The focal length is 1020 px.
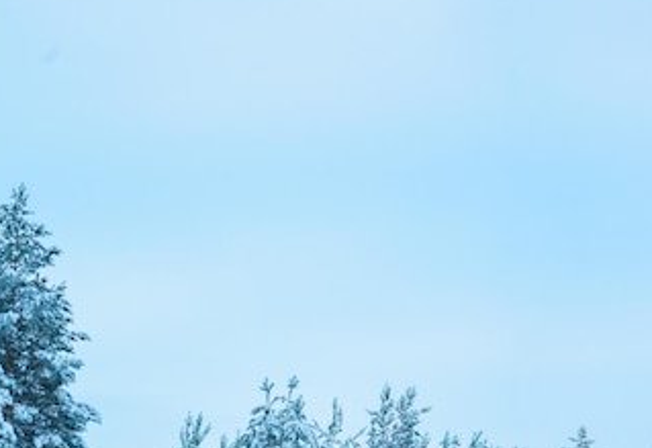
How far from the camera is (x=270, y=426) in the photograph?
42.1 metres

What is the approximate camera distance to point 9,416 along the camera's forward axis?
3478 cm

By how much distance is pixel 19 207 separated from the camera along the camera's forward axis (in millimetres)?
36861

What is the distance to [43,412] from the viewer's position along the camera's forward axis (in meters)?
36.1

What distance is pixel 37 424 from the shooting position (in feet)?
117

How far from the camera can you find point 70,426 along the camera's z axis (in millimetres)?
36776

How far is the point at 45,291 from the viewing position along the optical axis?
36.0m

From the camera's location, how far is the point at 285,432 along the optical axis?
136 ft
